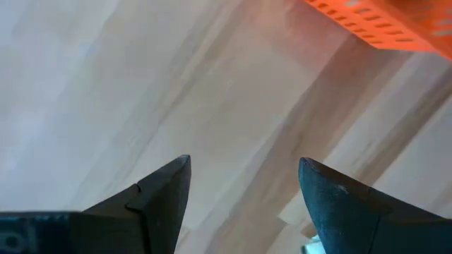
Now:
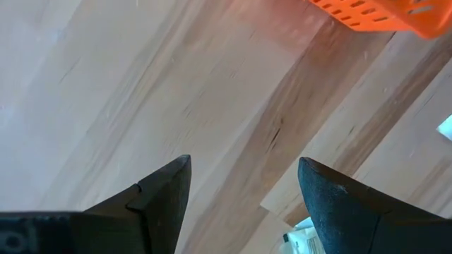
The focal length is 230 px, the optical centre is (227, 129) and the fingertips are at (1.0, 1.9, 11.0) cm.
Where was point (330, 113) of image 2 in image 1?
[348, 127]
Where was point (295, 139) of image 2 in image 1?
[315, 151]
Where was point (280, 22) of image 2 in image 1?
[302, 38]
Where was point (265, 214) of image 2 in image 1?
[283, 226]
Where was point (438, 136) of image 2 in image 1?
out of view
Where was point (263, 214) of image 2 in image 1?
[280, 225]
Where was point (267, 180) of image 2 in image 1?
[285, 193]
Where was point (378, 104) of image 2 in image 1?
[396, 119]
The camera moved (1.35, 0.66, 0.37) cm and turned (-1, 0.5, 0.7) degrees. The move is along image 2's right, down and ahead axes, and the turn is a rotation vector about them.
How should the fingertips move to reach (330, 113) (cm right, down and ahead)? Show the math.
Match in image 1: (348, 127)
Lens distortion: small, but the parallax is too slight for a reliable depth
Depth by eye ~ 16.3 cm
Right of the camera = (x - centre x) * depth / focal length = (330 - 227) * 16.3 / 230 = 7.3 cm
Down from the camera = (y - centre y) * depth / focal length = (113 - 129) * 16.3 / 230 = -1.1 cm
From the fingertips = (right, down, depth) - fingertips = (7.3, -1.1, 16.3) - (1.0, 1.9, 11.0) = (6.3, -3.0, 5.3) cm
Between the fingers? no
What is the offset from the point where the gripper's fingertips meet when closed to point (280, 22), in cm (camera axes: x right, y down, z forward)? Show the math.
Match in image 1: (302, 38)
Lens distortion: small
With the camera's turn undone = (302, 38) rotated by (1, -0.5, -0.7) degrees = (299, 33)
Shift in x = 299 - 280 = 19 px
Pixels from centre = 299 - 227 = 72 px
Depth = (focal length * move right - pixels from centre * move ahead) / shift = (230 * 1.35 - 72 * 0.37) / 19 = (310.5 - 26.64) / 19 = 283.86 / 19 = 14.9 cm
Right of the camera = (x - centre x) * depth / focal length = (280 - 227) * 14.9 / 230 = 3.4 cm
Down from the camera = (y - centre y) * depth / focal length = (22 - 129) * 14.9 / 230 = -6.9 cm
From the fingertips = (right, down, depth) - fingertips = (3.4, -6.9, 14.9) - (1.0, 1.9, 11.0) = (2.4, -8.8, 3.9) cm
Between the fingers? no
